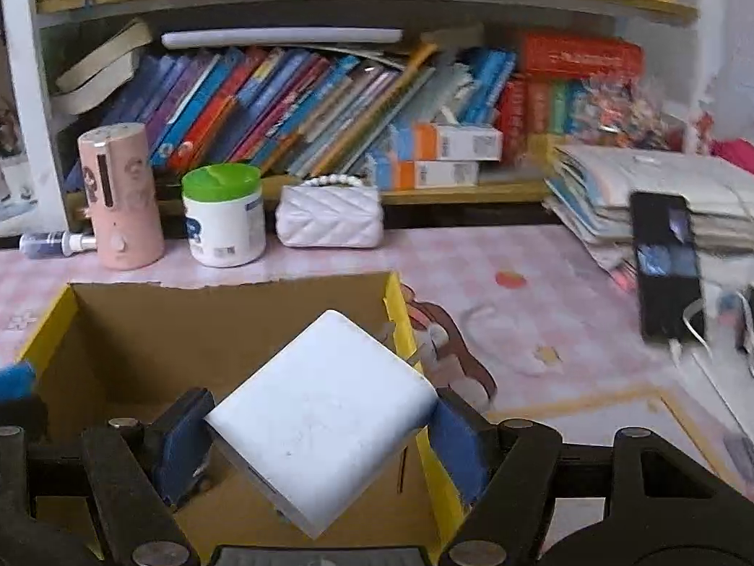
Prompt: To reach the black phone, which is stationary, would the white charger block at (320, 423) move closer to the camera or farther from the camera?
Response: farther

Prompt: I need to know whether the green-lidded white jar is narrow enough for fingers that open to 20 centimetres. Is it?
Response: yes

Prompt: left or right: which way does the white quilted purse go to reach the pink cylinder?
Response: left

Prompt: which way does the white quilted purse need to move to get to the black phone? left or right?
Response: right

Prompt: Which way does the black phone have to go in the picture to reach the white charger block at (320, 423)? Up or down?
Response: down

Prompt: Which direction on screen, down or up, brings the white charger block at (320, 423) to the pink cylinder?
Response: up

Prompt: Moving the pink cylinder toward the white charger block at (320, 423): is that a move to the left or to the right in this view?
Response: right

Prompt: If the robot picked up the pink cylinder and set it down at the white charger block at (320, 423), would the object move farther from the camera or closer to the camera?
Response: closer

